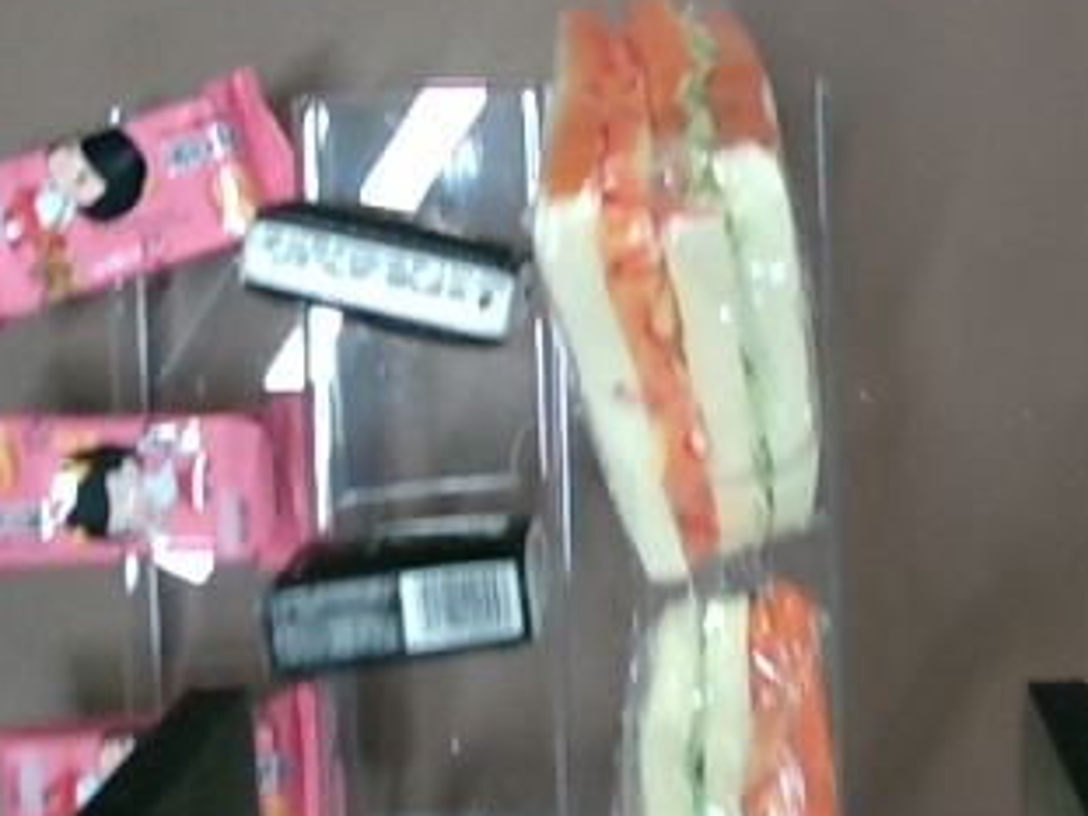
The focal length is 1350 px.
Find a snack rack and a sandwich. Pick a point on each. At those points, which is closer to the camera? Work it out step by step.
Snack rack: pixel (477, 761), depth: about 51.4 cm
Sandwich: pixel (669, 260), depth: about 27.1 cm
Comparison: 27.1 < 51.4
Closer to the camera: sandwich
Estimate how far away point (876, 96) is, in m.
0.520
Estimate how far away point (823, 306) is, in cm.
52.2
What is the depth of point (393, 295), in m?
0.371
